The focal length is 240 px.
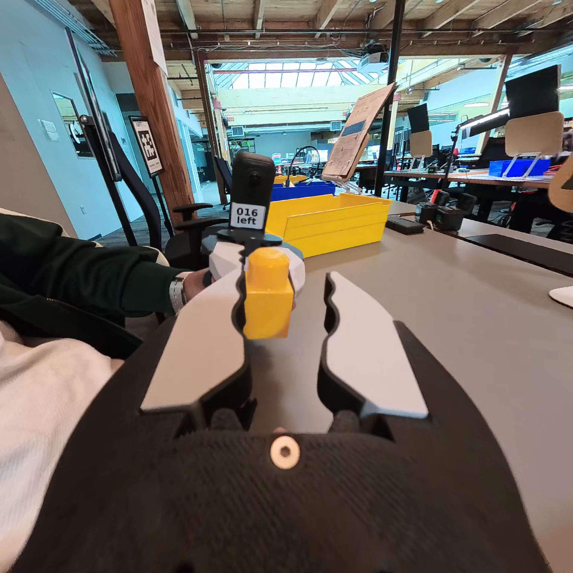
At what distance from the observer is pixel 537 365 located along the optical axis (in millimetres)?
249

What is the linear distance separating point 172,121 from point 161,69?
0.27m

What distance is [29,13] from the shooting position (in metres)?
3.02

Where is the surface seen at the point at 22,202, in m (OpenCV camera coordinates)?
(-3.241, -1.036, 2.955)

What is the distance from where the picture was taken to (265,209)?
0.922 feet

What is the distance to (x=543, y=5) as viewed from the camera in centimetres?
456.6

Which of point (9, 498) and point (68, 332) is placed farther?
point (68, 332)

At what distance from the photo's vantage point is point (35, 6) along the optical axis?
3094 mm

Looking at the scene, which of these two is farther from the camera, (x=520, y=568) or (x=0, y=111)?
(x=0, y=111)

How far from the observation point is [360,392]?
2.64 inches

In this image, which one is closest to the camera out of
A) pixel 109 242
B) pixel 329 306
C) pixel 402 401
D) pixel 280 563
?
pixel 280 563

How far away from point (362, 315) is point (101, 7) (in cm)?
593.9

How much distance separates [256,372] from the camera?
0.26 m

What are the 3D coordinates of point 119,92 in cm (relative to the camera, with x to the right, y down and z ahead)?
(-327.9, -380.1, 472.1)

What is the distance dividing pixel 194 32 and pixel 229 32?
26.19 inches

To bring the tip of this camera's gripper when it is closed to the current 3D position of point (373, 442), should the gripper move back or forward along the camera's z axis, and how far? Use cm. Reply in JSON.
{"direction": "back", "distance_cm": 9.3}

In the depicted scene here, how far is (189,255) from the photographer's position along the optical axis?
3.745 ft

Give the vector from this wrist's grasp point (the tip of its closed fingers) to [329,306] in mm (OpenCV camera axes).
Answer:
(19, 16, -44)

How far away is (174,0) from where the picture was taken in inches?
149.27

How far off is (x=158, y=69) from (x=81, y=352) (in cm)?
190.7

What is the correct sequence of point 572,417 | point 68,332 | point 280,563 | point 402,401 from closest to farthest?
point 280,563
point 402,401
point 572,417
point 68,332

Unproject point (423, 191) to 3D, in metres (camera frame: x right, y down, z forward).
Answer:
(1.829, -1.267, 3.214)

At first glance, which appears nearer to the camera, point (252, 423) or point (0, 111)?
point (252, 423)

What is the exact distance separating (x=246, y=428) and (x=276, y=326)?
0.358ft

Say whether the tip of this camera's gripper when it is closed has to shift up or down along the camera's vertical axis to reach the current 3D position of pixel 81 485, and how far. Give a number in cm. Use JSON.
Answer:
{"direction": "down", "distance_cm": 4.7}

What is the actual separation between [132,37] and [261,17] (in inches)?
165.03

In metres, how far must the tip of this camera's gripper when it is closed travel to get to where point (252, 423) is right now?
0.15
